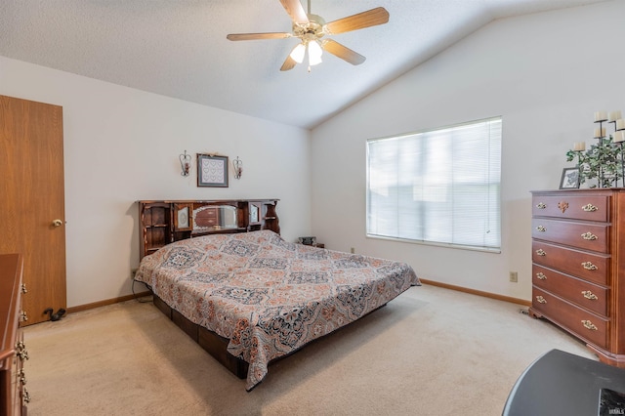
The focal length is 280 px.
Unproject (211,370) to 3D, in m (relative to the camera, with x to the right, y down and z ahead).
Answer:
(-0.72, 1.16, 1.99)

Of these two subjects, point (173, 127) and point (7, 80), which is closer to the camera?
point (7, 80)

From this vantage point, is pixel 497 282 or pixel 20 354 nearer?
pixel 20 354

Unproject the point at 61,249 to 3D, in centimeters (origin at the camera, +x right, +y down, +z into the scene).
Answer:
(-253, 42, 281)

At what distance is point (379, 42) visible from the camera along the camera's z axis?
126 inches

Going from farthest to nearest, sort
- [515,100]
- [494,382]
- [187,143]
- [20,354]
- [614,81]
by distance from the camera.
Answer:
[187,143] > [515,100] > [614,81] > [494,382] > [20,354]

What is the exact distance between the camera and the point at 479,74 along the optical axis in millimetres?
3408

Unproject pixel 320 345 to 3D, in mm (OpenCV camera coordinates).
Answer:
(69, 1143, 2326)

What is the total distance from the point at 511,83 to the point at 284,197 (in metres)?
3.53

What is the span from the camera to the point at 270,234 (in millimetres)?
4086

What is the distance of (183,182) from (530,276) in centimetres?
435

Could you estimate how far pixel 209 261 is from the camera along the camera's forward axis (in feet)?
10.2

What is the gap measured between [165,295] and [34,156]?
5.99 ft

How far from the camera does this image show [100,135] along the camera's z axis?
312 centimetres

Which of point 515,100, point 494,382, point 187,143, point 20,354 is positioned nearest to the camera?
point 20,354

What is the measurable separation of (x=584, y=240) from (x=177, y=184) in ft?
14.0

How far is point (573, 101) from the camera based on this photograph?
2.81m

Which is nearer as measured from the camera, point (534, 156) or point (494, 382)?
point (494, 382)

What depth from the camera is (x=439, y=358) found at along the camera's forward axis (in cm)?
214

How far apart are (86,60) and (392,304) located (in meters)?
4.11

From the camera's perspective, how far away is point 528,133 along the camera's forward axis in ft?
10.1

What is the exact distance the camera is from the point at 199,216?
3.81 metres

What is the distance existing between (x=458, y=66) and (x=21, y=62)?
4.76m
